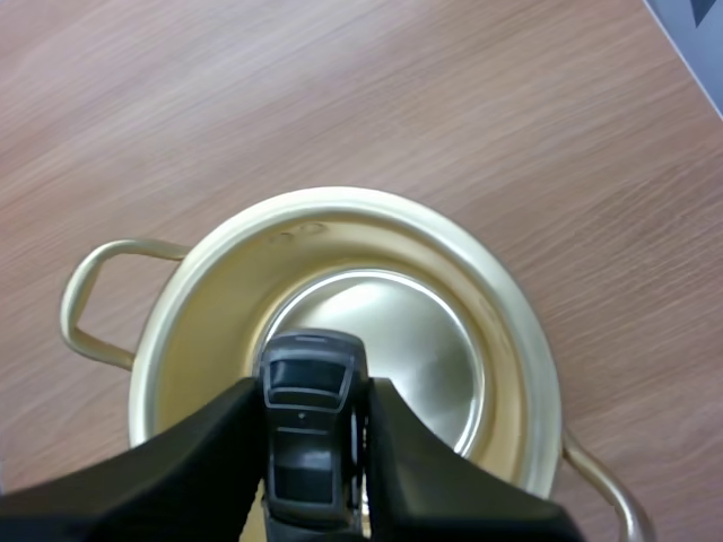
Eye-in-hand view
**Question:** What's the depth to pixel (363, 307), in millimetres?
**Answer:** I'd say 227 millimetres.

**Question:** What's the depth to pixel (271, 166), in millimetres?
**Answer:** I'd say 253 millimetres.

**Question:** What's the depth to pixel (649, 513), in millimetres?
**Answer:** I'd say 189 millimetres.

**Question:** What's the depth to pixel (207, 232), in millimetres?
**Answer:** I'd say 258 millimetres.

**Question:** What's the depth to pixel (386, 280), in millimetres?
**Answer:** I'd say 225 millimetres.

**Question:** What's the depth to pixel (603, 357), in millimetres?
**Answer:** I'd say 201 millimetres.

